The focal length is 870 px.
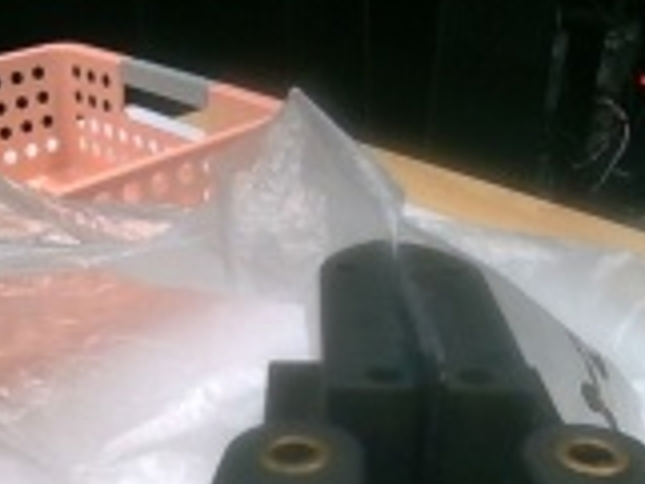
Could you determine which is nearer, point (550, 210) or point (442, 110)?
point (550, 210)

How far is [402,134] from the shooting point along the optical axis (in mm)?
1623

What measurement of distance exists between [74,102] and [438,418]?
52.2cm

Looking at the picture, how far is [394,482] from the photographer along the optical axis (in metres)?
0.081

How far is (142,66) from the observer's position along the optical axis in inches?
19.79

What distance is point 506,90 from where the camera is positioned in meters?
1.703

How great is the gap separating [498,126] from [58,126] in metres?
1.281

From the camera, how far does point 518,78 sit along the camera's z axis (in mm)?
1707

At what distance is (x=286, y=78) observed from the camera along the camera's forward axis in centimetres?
153.4

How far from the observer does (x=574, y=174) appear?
78.21 inches

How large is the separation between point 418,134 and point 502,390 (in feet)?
5.169

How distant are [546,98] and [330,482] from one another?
1.826m

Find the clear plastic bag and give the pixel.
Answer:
(78,274)

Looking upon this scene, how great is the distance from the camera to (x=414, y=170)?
61.2 centimetres

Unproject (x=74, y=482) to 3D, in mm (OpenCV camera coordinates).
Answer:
(-90, 88, 313)

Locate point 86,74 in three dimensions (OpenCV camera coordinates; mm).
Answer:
(-146, -104, 547)
